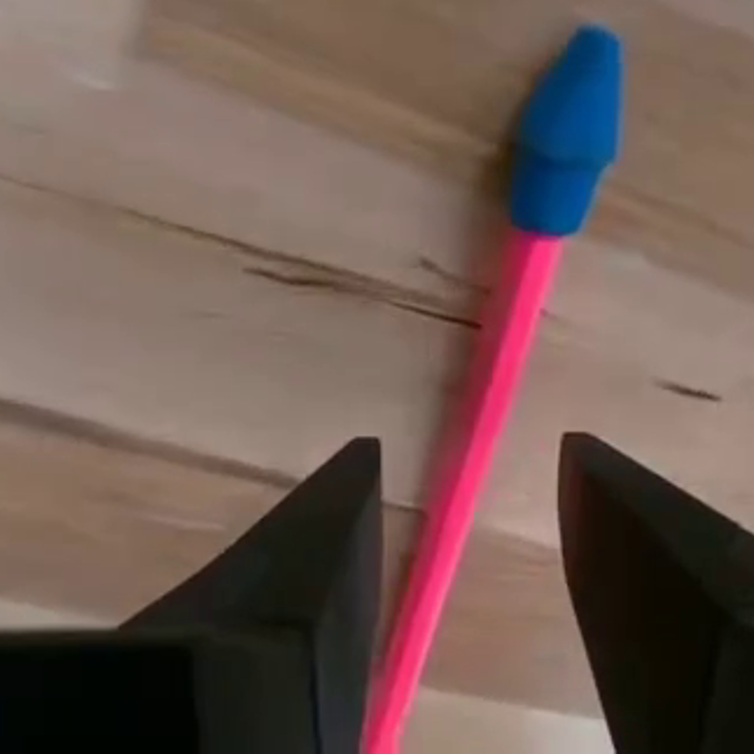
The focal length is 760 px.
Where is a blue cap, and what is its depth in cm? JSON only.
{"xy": [570, 120], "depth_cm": 9.8}
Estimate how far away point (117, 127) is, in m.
0.100
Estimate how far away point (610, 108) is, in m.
0.099
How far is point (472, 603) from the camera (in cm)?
14.8
